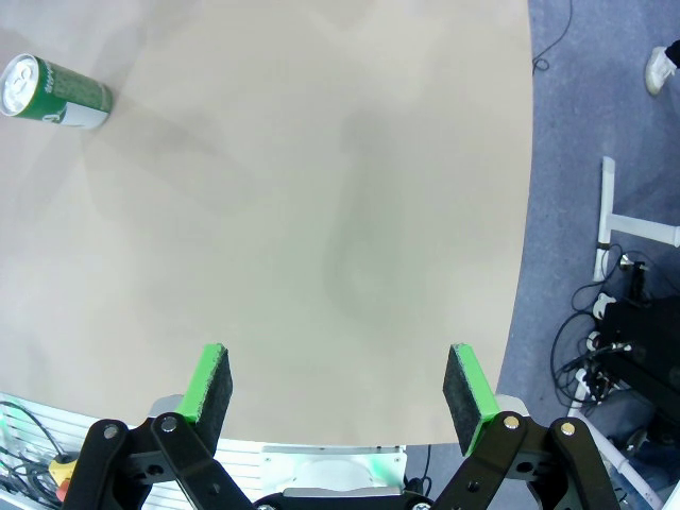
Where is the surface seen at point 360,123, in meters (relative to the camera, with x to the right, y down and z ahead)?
(0.019, -0.134, 0.356)

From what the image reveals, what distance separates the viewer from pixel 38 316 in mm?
376

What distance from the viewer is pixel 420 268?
388mm

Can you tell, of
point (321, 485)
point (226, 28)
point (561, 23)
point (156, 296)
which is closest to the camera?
point (226, 28)

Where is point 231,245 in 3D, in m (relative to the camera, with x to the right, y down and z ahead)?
(-0.109, -0.017, 0.374)

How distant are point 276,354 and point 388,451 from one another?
33.4cm

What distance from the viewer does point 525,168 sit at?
372 millimetres

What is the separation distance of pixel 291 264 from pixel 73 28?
38.5 centimetres

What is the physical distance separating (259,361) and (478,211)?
279 mm

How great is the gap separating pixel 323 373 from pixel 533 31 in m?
1.49

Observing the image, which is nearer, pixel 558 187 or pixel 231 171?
pixel 231 171

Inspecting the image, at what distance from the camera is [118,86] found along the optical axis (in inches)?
13.05

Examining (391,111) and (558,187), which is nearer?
(391,111)

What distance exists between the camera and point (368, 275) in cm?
38.7

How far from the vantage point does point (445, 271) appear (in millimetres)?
390

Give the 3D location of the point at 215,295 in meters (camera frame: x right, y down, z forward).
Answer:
(-0.129, 0.033, 0.383)

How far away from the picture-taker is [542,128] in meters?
1.25

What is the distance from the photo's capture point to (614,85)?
1221 mm

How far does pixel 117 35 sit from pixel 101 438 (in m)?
0.42

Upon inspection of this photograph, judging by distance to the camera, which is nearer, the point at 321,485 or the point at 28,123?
the point at 28,123

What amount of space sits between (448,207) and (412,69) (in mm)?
144

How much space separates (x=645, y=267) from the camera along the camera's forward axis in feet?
4.21

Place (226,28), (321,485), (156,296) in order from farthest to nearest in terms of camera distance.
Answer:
(321,485), (156,296), (226,28)
